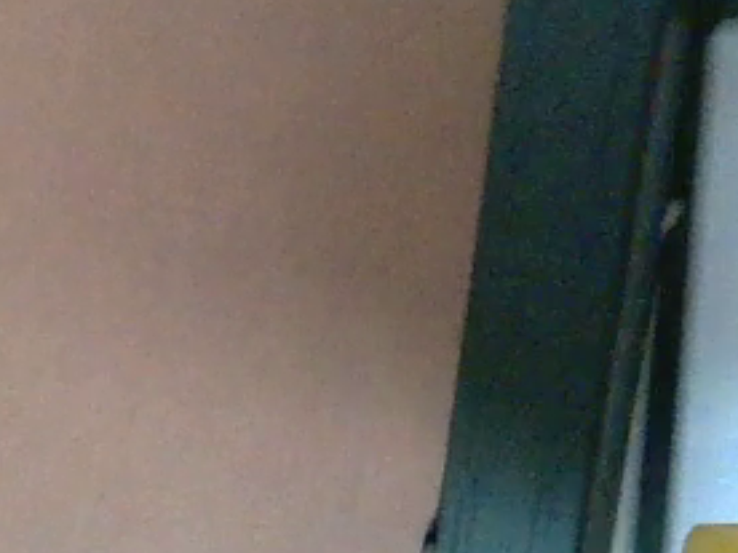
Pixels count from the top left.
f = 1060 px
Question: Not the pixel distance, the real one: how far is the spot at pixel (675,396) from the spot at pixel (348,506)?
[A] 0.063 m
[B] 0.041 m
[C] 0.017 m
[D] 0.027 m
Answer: B

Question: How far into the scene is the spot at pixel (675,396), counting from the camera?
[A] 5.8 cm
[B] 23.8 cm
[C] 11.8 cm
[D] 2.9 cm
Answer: C

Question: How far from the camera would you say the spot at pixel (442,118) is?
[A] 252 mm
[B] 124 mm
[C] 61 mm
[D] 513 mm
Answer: B

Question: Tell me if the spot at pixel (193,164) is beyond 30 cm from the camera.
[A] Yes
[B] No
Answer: B

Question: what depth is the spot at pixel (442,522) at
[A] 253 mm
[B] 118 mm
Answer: B

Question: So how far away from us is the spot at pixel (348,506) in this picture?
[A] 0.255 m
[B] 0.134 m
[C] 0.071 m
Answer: B

